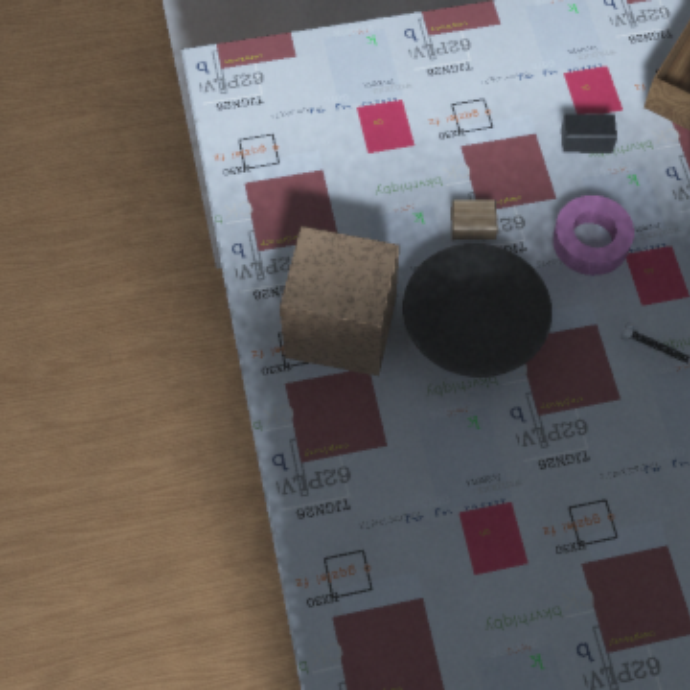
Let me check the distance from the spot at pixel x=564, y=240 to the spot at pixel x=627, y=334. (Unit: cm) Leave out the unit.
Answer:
8
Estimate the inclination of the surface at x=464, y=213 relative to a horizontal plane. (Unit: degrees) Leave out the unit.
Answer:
1
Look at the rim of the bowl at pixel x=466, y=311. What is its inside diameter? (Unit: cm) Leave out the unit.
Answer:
10
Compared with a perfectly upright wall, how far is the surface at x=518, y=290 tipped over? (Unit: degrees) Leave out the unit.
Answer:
44
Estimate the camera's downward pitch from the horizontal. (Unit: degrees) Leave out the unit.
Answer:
65
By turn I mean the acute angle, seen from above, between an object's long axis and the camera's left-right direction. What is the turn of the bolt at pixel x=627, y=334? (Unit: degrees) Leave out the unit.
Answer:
28
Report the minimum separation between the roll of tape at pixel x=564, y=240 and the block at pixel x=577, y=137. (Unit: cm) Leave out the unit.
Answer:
5
